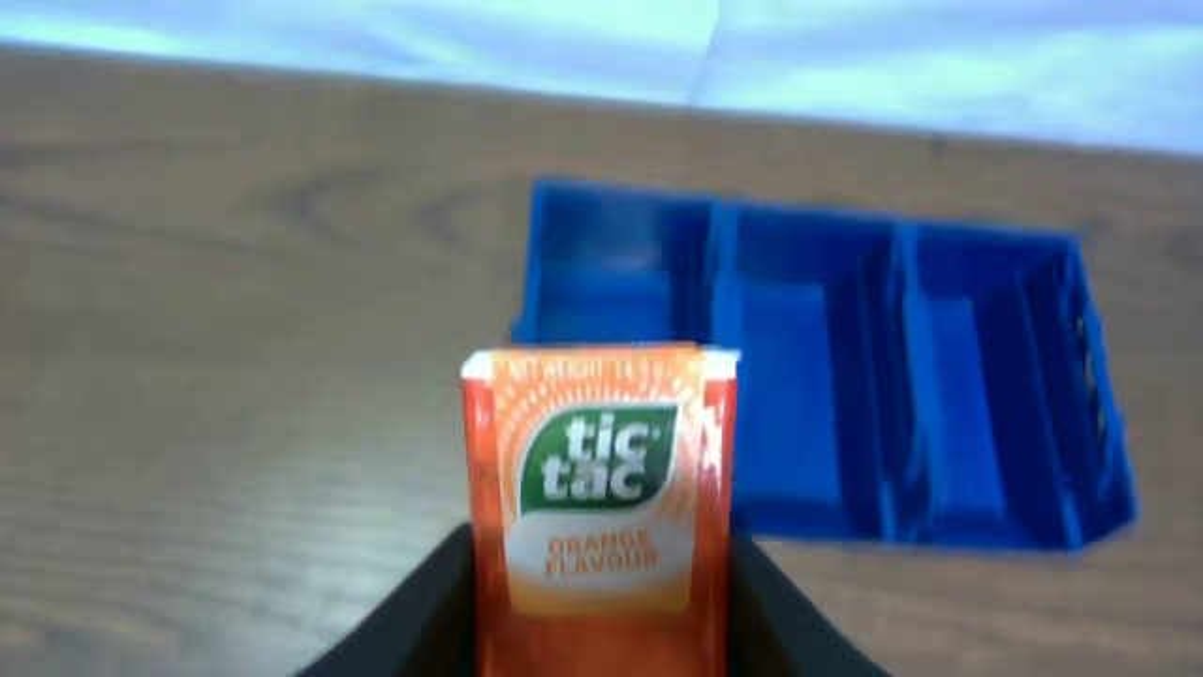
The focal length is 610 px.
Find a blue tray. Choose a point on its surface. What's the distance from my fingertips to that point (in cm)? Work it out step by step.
Where the fingertips would meet: pixel (589, 565), depth ≈ 9.6 cm
Blue tray: pixel (929, 429), depth ≈ 28.8 cm
Forward = object depth − fingertip depth = 28.8 − 9.6 = 19.2 cm
Right of the fingertips ≈ 16.2 cm
Down from the fingertips ≈ 0.7 cm
Straight-line distance = √(forward² + right² + down²) = √(19.2² + 16.2² + 0.7²) = 25.1 cm
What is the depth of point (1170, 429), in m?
0.392
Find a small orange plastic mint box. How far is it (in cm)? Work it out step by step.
Position in the image: (598, 424)
Edges: (472, 511), (728, 511)
Apparent size = 728 − 472 = 256 px
True size ≈ 3.3 cm
Distance = focal length × true size ÷ apparent size = 610 × 3.3 ÷ 256 = 7.9 cm
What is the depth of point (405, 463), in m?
0.337
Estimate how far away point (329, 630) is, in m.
0.307
